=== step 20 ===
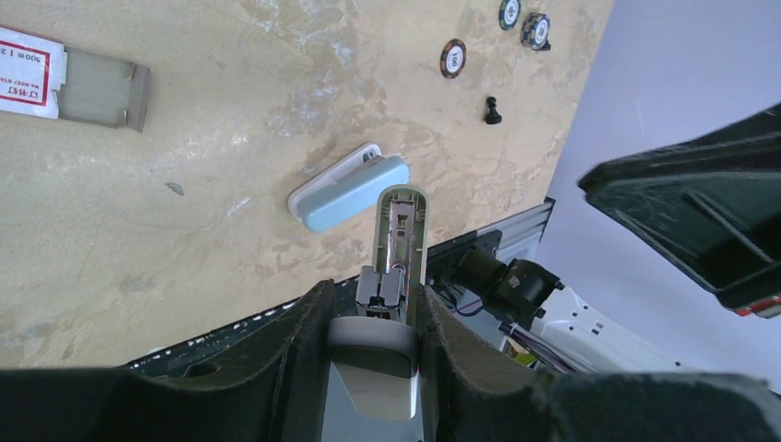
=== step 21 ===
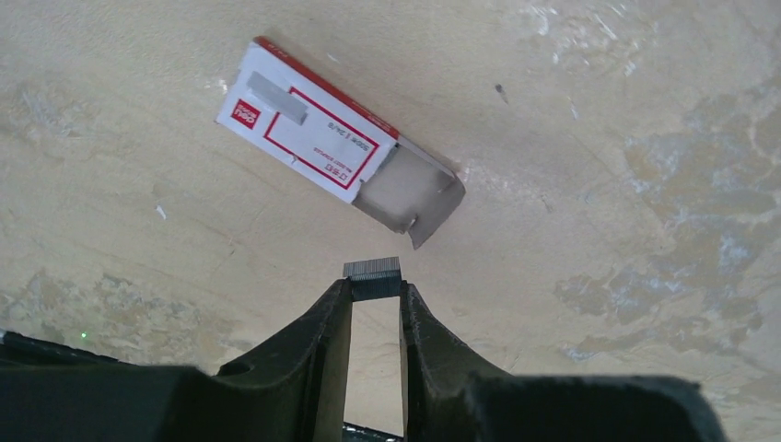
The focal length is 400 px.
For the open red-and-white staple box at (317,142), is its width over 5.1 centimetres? no
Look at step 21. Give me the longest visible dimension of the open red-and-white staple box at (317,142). close to 11 centimetres
